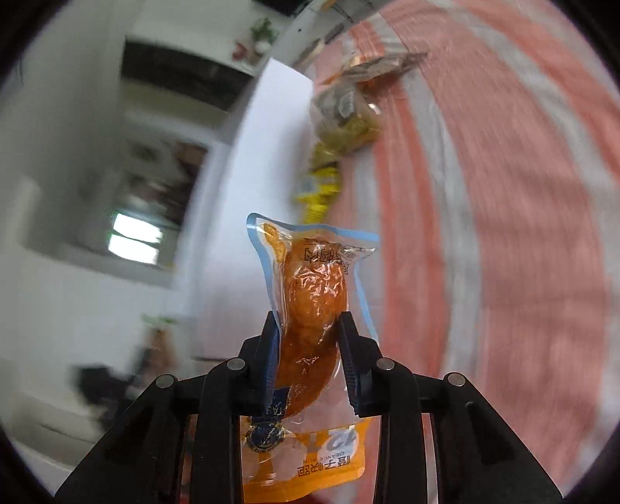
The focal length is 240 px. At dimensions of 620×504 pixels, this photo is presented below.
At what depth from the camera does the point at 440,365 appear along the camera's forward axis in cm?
10.3

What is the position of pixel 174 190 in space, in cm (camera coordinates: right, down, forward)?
(-236.5, -117.3, 370.5)

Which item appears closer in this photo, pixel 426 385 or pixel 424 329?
pixel 426 385

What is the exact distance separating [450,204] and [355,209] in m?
0.08

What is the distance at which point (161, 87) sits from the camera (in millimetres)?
2360

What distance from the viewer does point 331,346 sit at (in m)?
0.11

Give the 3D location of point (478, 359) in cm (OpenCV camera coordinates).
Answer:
(8.5, 5.1, 8.8)

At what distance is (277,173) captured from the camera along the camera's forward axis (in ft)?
1.08

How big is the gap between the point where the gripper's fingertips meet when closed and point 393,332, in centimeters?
5.1

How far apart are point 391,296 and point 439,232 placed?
0.159 feet

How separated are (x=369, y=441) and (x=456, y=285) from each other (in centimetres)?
13.0

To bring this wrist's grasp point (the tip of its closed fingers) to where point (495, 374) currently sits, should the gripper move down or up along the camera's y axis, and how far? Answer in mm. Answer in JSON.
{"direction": "down", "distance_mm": 21}

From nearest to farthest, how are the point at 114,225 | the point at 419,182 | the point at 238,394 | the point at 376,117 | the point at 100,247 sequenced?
the point at 238,394 < the point at 419,182 < the point at 376,117 < the point at 100,247 < the point at 114,225

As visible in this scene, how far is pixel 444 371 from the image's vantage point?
0.331 ft

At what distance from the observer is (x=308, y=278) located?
112 mm

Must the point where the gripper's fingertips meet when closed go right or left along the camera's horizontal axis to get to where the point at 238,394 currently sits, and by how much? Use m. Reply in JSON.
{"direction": "left", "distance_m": 0.023}

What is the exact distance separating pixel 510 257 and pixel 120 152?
4.97 m

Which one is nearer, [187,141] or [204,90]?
[204,90]

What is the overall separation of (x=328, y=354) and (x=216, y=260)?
0.24 m

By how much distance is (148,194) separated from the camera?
343.6 cm

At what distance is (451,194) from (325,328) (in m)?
0.10

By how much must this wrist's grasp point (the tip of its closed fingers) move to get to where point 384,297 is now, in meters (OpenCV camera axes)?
(0.048, -0.011, 0.013)

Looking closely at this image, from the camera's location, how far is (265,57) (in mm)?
2093

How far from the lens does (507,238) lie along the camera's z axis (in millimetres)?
87

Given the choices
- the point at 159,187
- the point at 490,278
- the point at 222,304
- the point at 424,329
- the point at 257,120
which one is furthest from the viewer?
the point at 159,187

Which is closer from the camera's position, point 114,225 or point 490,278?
point 490,278

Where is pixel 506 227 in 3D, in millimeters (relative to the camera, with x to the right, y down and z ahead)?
(99, -14, 88)
